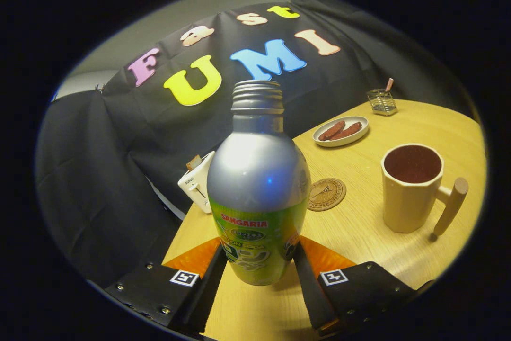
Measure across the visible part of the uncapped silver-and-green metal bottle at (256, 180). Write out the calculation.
Actual size ≈ 5.9 cm
Opposite edges: (209, 169), (309, 194)
Apparent size = √((309 − 209)² + (194 − 169)²) = 103 px
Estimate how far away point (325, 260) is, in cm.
9.0
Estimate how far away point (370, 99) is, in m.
0.417
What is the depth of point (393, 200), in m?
0.126
